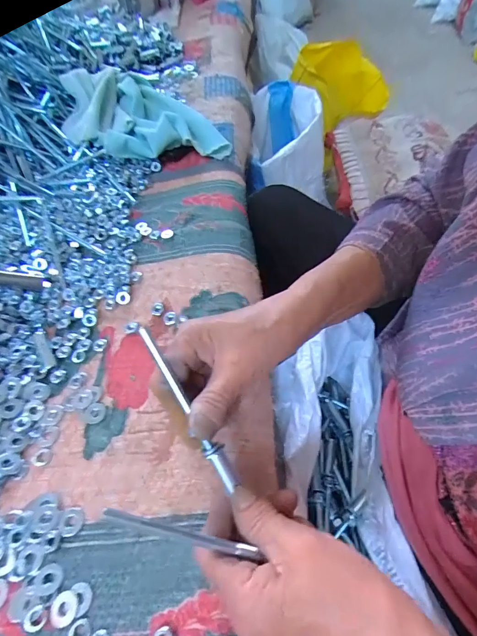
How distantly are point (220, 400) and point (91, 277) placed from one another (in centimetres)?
25.0

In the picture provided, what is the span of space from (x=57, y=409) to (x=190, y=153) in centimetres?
39.0

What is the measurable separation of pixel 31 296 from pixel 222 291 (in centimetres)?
20.7

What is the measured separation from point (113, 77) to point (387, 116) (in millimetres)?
793

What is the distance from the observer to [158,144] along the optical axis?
51.3 centimetres

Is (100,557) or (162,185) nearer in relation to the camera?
(100,557)

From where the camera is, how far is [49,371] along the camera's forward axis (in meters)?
0.34

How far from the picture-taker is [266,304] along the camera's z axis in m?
0.26

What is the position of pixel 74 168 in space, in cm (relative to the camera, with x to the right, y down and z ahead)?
(-22.8, -20.9, 49.6)

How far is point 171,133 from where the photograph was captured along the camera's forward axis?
0.50 meters

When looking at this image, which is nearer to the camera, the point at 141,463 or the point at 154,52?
the point at 141,463

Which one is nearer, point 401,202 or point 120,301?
point 401,202

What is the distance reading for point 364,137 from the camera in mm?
906

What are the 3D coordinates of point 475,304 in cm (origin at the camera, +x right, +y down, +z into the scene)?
(15.1, -0.8, 22.6)

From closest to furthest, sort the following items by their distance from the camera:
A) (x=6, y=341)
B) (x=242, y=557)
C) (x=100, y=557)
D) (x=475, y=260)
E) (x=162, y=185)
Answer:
(x=242, y=557) → (x=475, y=260) → (x=100, y=557) → (x=6, y=341) → (x=162, y=185)

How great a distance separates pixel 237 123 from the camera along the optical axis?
586mm

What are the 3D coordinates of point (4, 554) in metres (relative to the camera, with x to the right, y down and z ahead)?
(-0.170, 0.172, 0.259)

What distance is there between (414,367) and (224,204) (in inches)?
12.13

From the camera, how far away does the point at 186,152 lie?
1.709 ft

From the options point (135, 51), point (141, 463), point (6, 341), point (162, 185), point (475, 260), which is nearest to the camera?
point (475, 260)

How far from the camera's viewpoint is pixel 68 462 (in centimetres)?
29.7

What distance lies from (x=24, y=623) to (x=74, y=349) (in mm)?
212

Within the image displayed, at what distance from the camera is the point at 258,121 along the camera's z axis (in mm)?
841
